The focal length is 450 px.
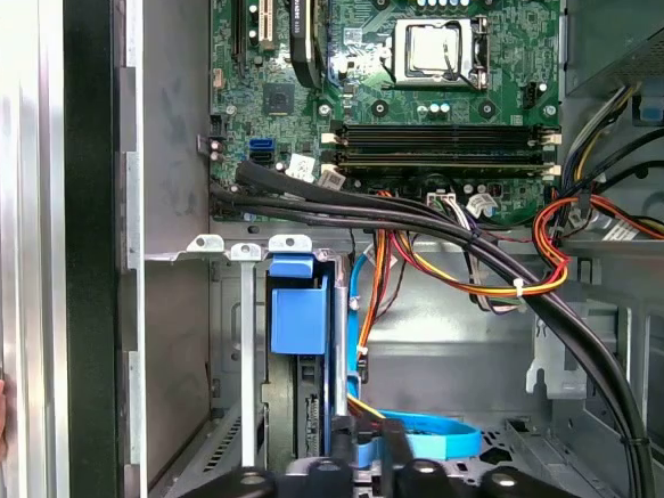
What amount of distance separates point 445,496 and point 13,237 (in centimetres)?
37.4

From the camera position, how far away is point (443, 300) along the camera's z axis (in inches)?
13.12

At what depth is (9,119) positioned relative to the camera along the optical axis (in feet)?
1.140

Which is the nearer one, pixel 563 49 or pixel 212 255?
pixel 212 255

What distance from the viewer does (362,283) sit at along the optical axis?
33.4 centimetres

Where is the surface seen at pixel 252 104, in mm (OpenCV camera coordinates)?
(-56, -102, 322)

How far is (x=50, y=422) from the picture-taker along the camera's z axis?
0.350m

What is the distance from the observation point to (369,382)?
1.097 feet

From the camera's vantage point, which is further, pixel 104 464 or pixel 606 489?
pixel 606 489

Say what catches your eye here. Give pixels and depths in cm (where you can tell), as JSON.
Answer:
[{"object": "green motherboard", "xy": [432, 92], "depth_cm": 31.5}, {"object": "disk", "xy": [301, 318], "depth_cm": 18.0}, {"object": "flat blue cable", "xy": [437, 441]}]

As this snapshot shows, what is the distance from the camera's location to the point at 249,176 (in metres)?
0.260

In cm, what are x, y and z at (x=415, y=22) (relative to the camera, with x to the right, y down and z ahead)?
(5.7, -15.6, 31.0)

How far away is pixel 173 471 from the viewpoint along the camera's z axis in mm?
240

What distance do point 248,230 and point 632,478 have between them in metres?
0.266

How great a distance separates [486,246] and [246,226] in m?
0.170

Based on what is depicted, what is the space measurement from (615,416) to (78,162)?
0.826ft

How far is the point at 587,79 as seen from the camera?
0.959 ft

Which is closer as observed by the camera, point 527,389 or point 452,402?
point 527,389
